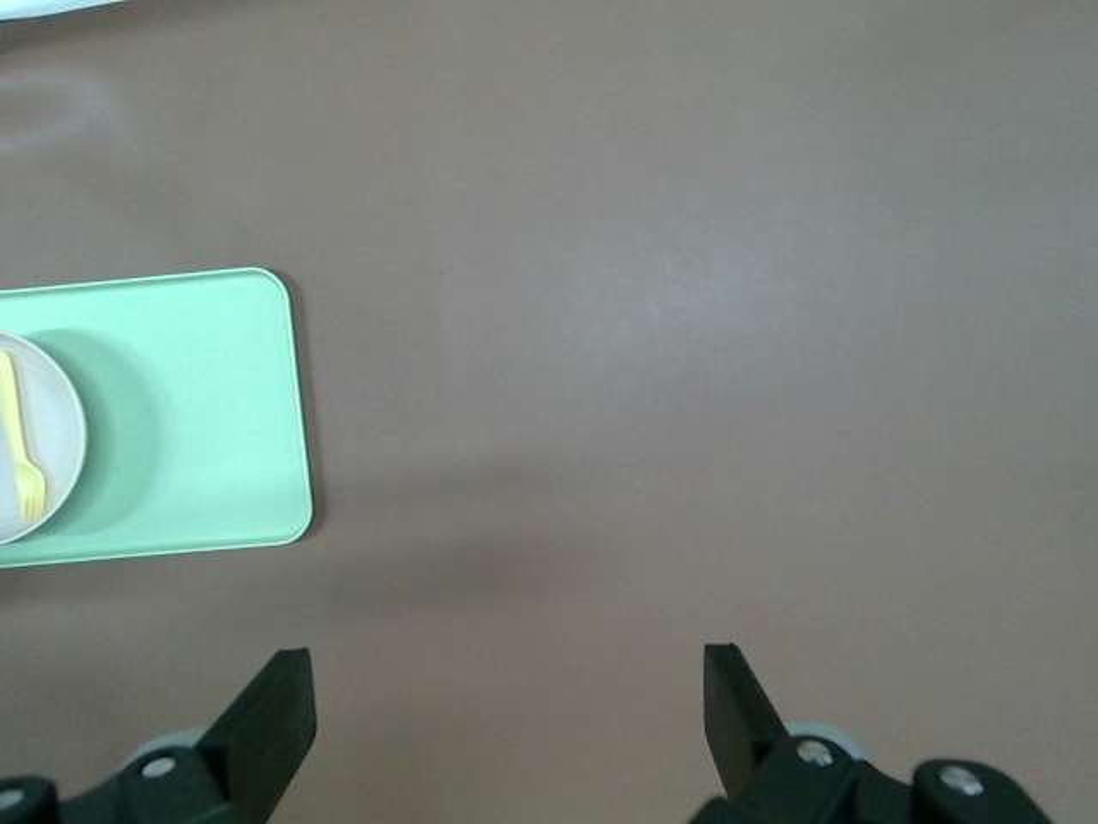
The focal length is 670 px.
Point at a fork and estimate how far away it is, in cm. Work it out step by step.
Location: (28, 476)
Edge pixels: (2, 350), (37, 518)
Apparent size = √((37 - 2)² + (518 - 350)²) = 172 px
Real size ≈ 16.5 cm
Depth = focal length · real size / apparent size = 670 · 16.5 / 172 = 64.3 cm
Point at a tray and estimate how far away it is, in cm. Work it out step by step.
Location: (180, 361)
Edge pixels: (135, 281), (157, 553)
Apparent size = √((157 - 135)² + (553 - 281)²) = 273 px
Real size ≈ 26.4 cm
Depth = focal length · real size / apparent size = 670 · 26.4 / 273 = 64.8 cm
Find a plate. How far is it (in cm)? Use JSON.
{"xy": [55, 430], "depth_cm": 63.6}
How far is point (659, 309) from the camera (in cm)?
62.2
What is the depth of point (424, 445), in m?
0.637
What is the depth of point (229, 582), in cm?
65.1
